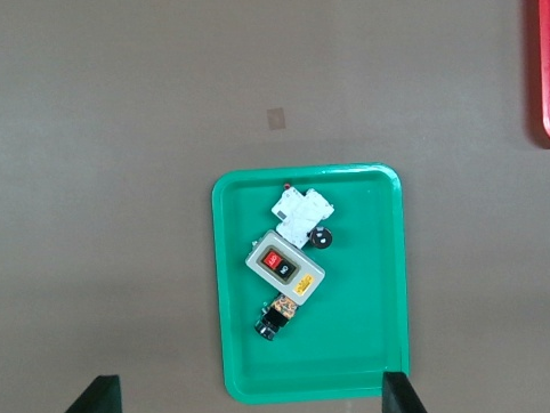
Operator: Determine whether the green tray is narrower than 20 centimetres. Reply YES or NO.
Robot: NO.
